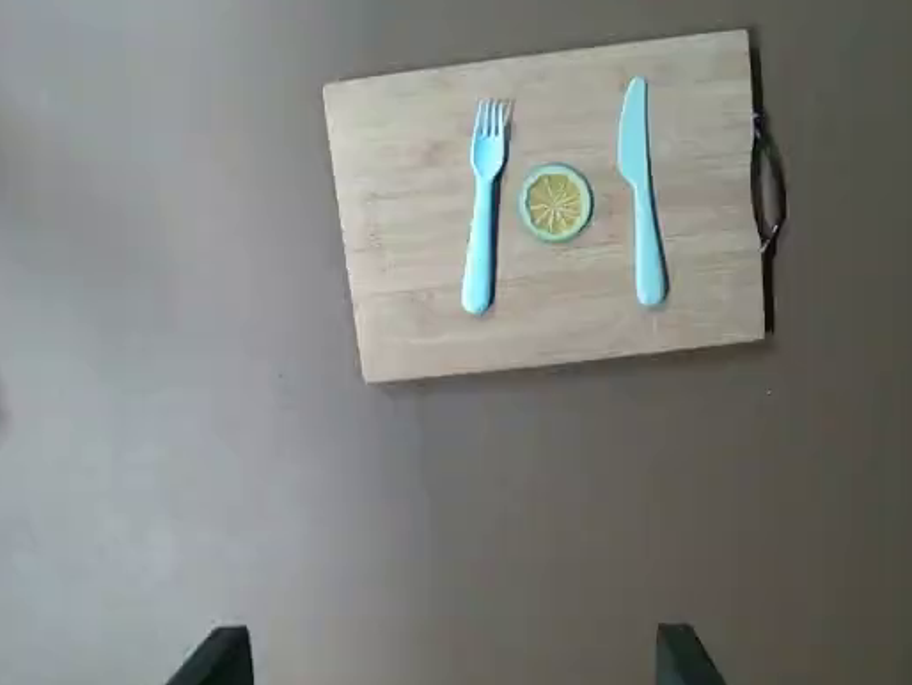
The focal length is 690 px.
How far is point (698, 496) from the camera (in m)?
0.595
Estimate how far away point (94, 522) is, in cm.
62.5
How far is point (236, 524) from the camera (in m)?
0.619
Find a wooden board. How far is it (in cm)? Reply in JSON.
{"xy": [568, 307], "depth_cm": 56.4}
